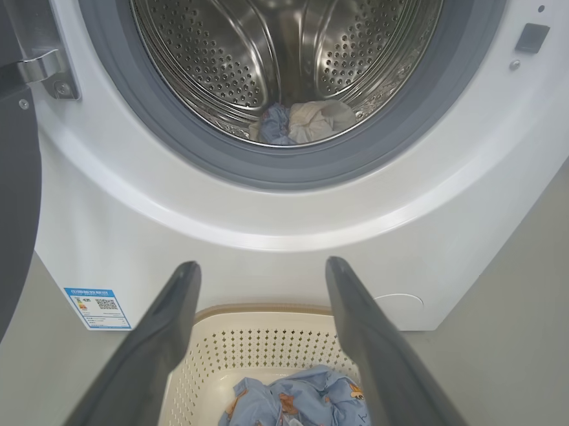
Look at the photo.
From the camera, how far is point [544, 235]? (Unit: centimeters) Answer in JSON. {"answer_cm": 77.9}
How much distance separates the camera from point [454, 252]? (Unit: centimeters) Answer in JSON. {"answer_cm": 41.9}
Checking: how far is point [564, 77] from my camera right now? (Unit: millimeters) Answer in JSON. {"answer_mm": 278}
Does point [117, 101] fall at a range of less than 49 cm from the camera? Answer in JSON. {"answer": true}
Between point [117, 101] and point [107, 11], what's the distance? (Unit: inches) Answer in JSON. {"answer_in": 2.9}
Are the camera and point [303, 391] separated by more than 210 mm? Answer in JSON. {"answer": true}
